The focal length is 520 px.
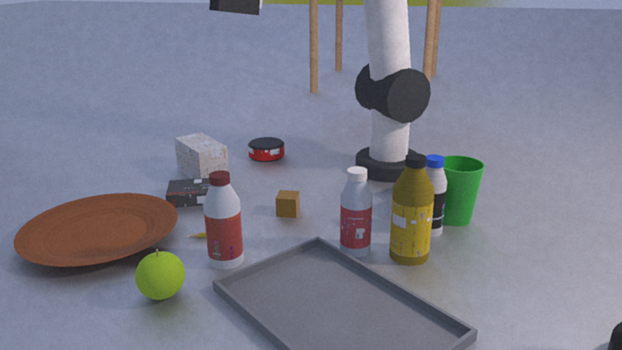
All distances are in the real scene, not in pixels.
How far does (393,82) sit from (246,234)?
0.401m

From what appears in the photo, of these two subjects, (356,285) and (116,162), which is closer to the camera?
(356,285)

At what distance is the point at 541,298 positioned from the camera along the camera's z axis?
705 millimetres

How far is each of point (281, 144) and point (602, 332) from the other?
749 millimetres

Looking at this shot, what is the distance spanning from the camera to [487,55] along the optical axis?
2453 mm

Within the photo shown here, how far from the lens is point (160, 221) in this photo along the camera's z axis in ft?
2.946

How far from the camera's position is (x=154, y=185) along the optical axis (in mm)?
1068

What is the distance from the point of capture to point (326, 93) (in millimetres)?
1781

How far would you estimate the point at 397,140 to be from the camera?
42.03 inches

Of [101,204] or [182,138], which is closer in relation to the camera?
[101,204]

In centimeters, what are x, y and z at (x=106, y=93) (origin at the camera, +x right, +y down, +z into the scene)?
(-71.6, -28.7, 181.6)

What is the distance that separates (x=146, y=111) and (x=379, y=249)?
3.390 feet

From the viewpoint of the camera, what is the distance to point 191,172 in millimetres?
1085

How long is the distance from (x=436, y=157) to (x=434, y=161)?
0.015m

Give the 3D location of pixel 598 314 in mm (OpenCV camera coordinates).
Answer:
(374, 182, 673)

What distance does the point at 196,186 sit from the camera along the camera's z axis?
997 mm

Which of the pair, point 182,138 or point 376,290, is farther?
point 182,138
